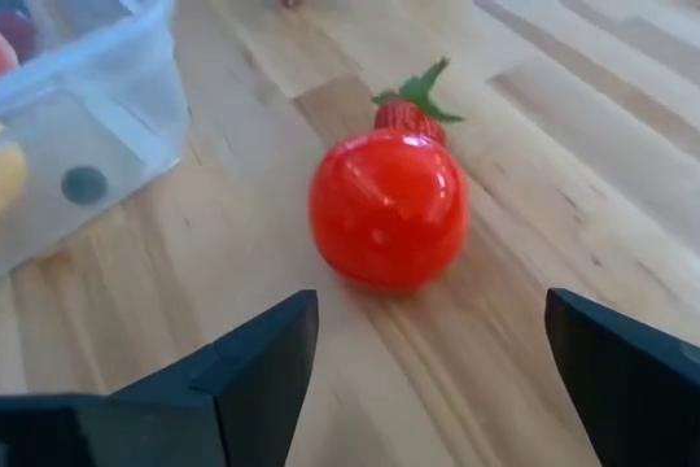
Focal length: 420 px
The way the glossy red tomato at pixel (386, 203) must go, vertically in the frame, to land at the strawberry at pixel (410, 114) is up.
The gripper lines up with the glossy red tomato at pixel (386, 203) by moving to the left.
